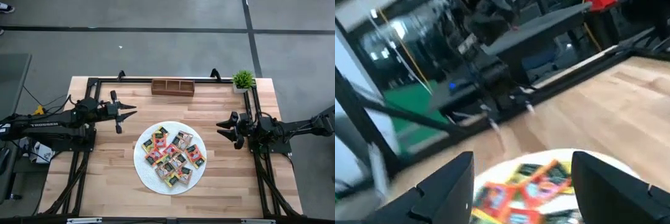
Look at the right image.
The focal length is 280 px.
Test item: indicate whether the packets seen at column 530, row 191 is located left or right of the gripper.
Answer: right
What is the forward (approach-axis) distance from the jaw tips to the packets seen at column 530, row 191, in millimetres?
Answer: 242mm
